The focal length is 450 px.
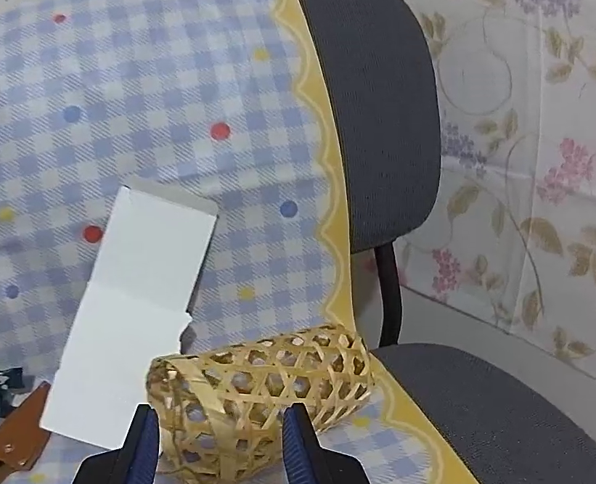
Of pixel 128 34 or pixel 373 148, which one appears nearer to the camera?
pixel 128 34

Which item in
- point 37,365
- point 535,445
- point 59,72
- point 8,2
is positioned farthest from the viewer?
point 8,2

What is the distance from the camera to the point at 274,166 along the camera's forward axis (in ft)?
1.18

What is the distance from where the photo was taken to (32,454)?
239 mm

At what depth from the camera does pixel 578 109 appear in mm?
364

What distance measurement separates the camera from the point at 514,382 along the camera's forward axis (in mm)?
319

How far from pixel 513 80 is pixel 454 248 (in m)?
0.22

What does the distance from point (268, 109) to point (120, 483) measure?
32.2 centimetres

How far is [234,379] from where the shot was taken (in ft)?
0.73

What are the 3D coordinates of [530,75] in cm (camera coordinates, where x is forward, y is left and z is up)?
(39.5, -24.4, 17.6)

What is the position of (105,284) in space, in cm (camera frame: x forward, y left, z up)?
(32.2, 14.8, -3.1)

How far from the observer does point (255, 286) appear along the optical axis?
38.4 cm

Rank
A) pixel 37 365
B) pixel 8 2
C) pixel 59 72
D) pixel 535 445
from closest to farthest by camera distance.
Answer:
pixel 535 445 → pixel 59 72 → pixel 37 365 → pixel 8 2

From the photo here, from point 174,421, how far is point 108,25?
12.30 inches

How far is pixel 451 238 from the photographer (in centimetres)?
52.9

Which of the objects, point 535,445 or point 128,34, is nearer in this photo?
point 535,445

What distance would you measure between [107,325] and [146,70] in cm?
20.5

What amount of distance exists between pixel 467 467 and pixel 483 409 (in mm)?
60

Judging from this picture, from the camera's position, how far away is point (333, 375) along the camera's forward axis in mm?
261

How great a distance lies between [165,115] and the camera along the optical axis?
1.094ft

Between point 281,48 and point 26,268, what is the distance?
0.918 feet

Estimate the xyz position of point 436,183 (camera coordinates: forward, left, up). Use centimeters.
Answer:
(41.0, -13.2, 5.8)

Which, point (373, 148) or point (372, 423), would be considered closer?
point (372, 423)
